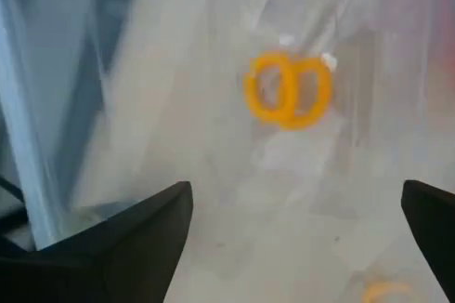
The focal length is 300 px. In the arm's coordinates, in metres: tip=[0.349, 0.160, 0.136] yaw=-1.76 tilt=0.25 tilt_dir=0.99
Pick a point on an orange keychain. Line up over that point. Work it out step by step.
Orange keychain: at (287, 89)
Going straight down, the gripper lands at: (319, 120)
Gap right in the picture ≈ -0.026 m
Gap up in the picture ≈ 0.024 m
Picture right, in the arm's axes = (cos(yaw), sin(yaw)) = (cos(-1.76), sin(-1.76)) = (-0.188, -0.982)
Picture up, in the arm's axes = (-sin(yaw), cos(yaw)) = (0.982, -0.188)
Move = gap right * picture right + gap up * picture up = -0.026 * (-0.188, -0.982) + 0.024 * (0.982, -0.188) = (0.028, 0.021) m
Goal = tip + move = (0.349, 0.160) + (0.028, 0.021) = (0.377, 0.181) m
Length of the move = sqrt(0.028^2 + 0.021^2) = 0.035 m
Already lined up (within 0.02 m)? 0.035 >= 0.02, so no
